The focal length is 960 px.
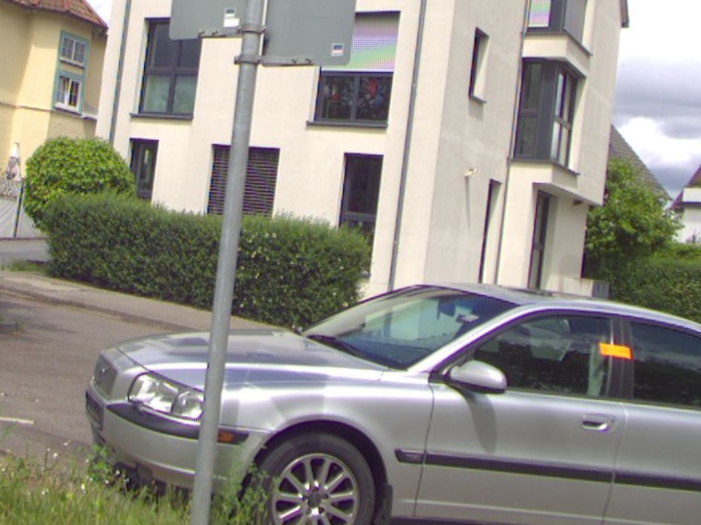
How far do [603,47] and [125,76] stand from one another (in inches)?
465

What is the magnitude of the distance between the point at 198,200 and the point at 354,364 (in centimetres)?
1659

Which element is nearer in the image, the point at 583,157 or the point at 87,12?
the point at 583,157

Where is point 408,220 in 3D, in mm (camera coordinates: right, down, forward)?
(1052, -786, 18926)

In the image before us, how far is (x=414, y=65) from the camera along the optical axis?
62.4 feet

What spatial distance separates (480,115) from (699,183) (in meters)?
54.0

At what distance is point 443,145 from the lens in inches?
742

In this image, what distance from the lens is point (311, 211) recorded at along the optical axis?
1984cm

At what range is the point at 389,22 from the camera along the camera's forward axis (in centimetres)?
1943

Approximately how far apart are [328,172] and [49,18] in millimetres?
14746

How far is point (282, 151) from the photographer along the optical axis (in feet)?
66.2

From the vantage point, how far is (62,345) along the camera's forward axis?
11.0 m

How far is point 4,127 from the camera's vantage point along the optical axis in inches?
1151

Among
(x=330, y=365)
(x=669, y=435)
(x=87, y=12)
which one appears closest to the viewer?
(x=330, y=365)

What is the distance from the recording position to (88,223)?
1839cm

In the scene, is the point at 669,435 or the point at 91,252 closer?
the point at 669,435

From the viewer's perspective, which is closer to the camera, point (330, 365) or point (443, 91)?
point (330, 365)

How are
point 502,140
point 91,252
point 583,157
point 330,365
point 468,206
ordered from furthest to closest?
1. point 583,157
2. point 502,140
3. point 468,206
4. point 91,252
5. point 330,365

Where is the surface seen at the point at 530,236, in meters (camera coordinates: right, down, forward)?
(3.89, -0.59, 22.40)

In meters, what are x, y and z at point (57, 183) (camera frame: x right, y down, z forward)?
(-6.06, -1.56, 19.23)

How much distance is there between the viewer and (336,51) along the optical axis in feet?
12.4

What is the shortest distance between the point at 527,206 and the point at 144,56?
930 cm

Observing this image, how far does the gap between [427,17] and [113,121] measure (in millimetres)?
7904
